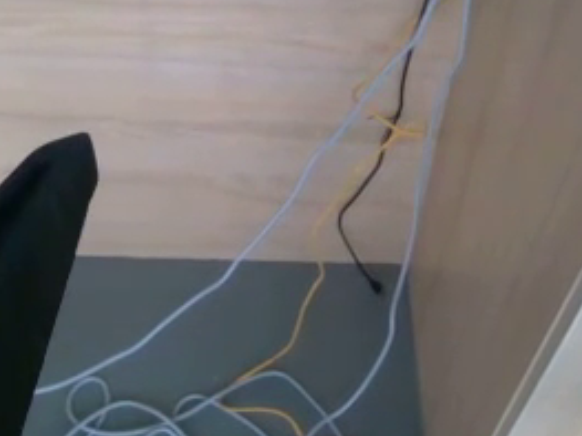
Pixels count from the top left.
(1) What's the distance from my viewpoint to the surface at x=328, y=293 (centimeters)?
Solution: 120.6 cm
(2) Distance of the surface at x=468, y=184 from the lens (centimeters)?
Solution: 85.3 cm
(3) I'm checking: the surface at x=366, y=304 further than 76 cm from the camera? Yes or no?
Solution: yes
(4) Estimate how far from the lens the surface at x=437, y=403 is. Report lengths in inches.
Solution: 38.9 in
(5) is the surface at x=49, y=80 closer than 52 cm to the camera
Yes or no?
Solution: no
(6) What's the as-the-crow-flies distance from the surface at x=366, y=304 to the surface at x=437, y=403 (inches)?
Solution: 9.7 in
